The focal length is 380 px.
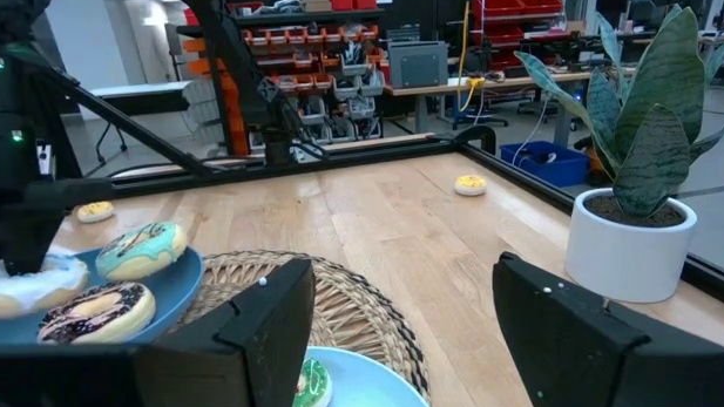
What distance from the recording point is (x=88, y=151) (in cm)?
351.6

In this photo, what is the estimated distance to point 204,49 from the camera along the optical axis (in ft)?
7.654

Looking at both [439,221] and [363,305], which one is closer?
[363,305]

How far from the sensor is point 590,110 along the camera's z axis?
334 mm

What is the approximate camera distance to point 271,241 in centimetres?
49.1

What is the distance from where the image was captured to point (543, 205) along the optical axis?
0.530m

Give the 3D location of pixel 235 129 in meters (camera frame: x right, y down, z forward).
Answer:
(-0.836, -0.487, 2.520)

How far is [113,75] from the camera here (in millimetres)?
4027

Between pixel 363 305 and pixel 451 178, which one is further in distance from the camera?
pixel 451 178

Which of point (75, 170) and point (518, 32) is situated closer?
point (75, 170)

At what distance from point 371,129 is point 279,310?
2392 millimetres

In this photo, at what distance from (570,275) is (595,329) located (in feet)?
1.185

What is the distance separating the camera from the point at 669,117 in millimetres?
256

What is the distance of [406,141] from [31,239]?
649 millimetres

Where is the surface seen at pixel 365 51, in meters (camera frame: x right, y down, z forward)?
(0.021, -0.887, 2.211)

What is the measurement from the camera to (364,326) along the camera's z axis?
32.8 cm

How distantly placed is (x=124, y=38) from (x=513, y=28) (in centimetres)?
397.0

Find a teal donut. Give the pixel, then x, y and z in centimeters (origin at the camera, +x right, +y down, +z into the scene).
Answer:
(142, 250), at (-20.5, 4.4, 35.6)
